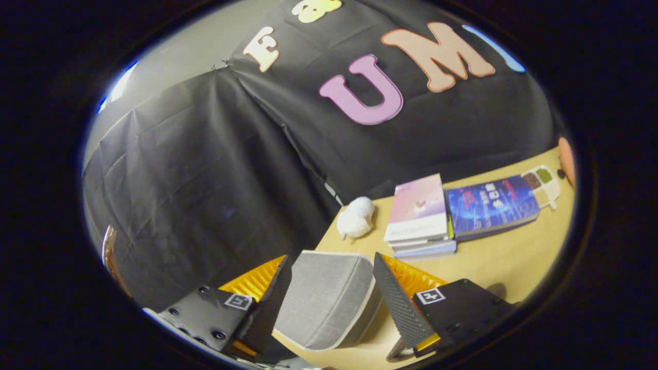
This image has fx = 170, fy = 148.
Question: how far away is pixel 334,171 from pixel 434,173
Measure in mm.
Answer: About 501 millimeters

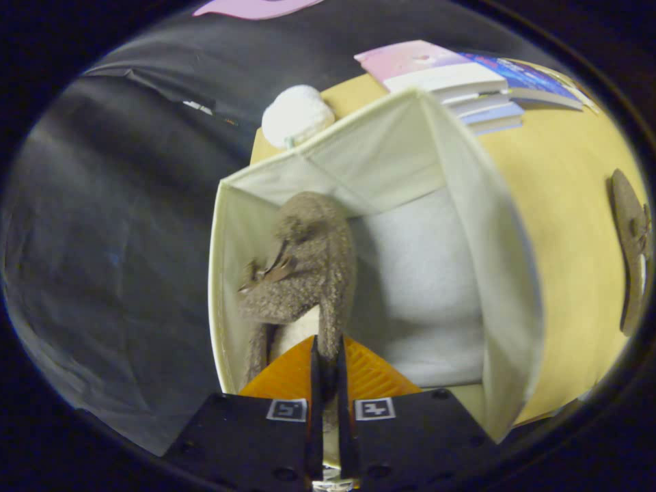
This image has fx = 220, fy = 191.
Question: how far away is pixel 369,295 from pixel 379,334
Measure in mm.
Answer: About 53 millimeters

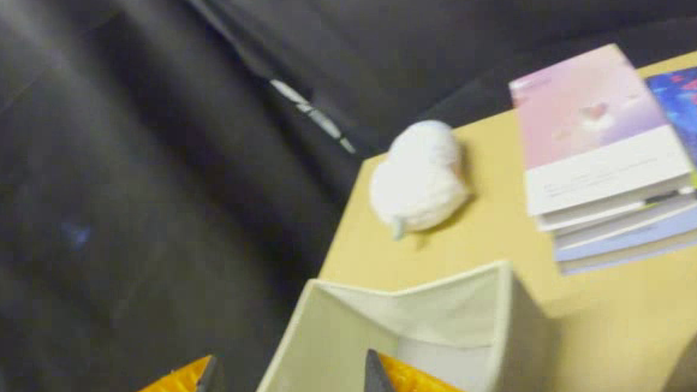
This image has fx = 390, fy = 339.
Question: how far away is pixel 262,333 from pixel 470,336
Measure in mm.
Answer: About 461 millimeters

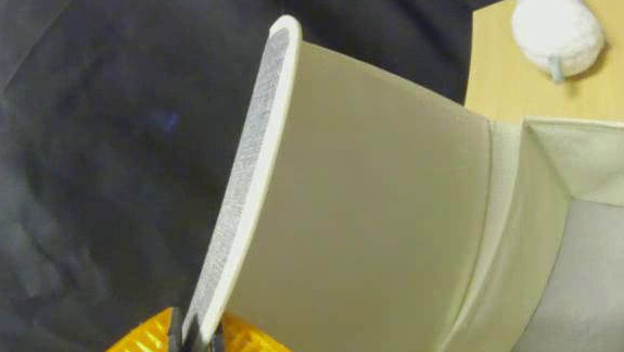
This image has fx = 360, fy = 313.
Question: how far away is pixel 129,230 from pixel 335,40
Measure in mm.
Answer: About 457 millimeters

